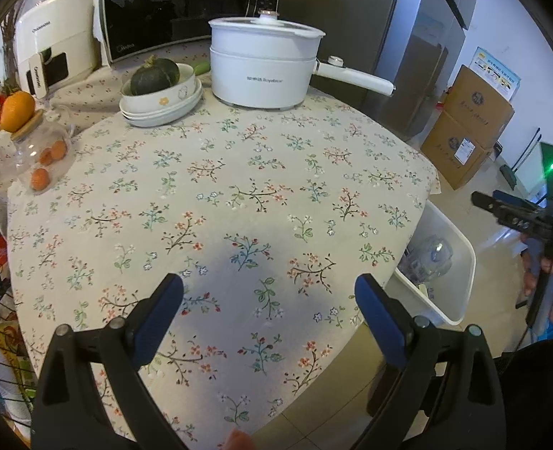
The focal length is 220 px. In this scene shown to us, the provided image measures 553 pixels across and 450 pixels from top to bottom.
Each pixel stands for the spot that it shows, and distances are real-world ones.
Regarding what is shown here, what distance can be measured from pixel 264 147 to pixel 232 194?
109mm

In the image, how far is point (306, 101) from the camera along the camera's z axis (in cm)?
45.5

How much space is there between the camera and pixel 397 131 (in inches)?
30.17

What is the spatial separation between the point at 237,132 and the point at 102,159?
0.814ft

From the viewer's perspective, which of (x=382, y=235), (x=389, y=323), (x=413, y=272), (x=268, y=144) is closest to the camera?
(x=389, y=323)

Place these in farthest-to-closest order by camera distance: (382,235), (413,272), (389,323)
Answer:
1. (413,272)
2. (382,235)
3. (389,323)

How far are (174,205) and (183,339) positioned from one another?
0.528 feet

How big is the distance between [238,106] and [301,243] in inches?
12.50

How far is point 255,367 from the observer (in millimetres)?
173

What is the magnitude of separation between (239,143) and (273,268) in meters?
0.212

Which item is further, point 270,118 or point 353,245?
point 270,118

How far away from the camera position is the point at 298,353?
18.5cm

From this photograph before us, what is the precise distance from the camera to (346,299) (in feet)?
0.724

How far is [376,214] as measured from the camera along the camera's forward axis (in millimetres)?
292

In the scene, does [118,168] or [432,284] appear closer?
[118,168]

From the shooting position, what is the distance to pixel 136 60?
327mm

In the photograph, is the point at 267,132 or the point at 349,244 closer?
the point at 349,244

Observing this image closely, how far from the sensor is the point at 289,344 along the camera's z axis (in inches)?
7.45

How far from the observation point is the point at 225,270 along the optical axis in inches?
8.78

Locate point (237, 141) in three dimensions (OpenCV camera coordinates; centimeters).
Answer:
(-6.3, -13.4, 33.5)

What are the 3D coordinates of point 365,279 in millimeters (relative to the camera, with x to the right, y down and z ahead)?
(46, 28, 104)

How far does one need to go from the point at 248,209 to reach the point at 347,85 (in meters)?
0.571

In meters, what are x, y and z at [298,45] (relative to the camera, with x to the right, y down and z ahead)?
(0.041, -0.306, 0.283)
